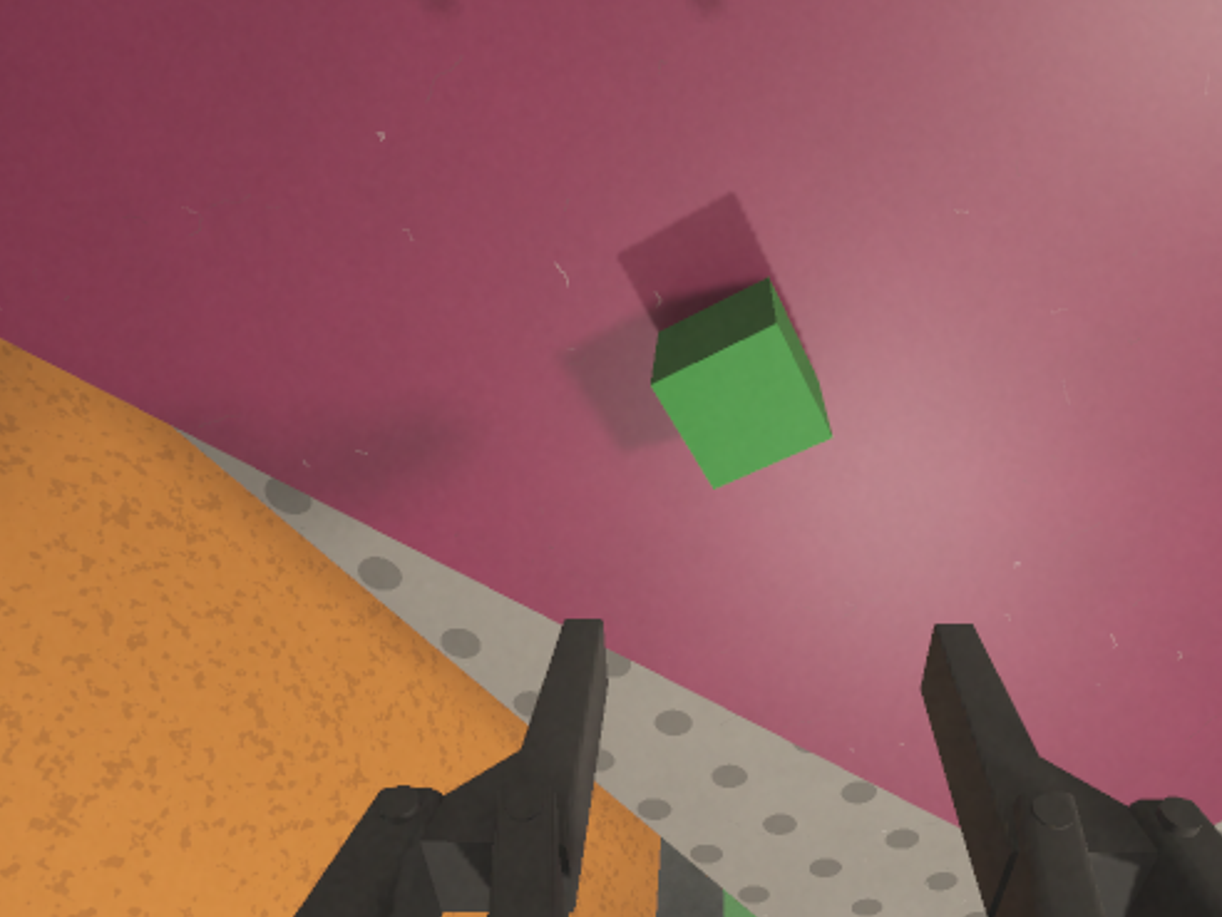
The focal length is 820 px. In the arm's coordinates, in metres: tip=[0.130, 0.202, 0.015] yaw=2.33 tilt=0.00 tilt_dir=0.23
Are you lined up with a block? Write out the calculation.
Block: pixel (738, 386)
Going straight down, the gripper lands at: (746, 392)
Error right in the picture: about -0.001 m
Error up in the picture: about 0.001 m
Picture right, in the arm's axes = (cos(yaw), sin(yaw)) = (cos(2.33), sin(2.33)) = (-0.688, 0.725)
Picture up, in the arm's axes = (-sin(yaw), cos(yaw)) = (-0.725, -0.688)
Move = error right * picture right + error up * picture up = -0.001 * (-0.688, 0.725) + 0.001 * (-0.725, -0.688) = (0.000, -0.001) m
New position = tip + move = (0.130, 0.202) + (0.000, -0.001) = (0.130, 0.201) m
Length of the move = sqrt(0.000^2 + (-0.001)^2) = 0.001 m
Lined up (within 0.02 m)? 0.001 < 0.02, so yes
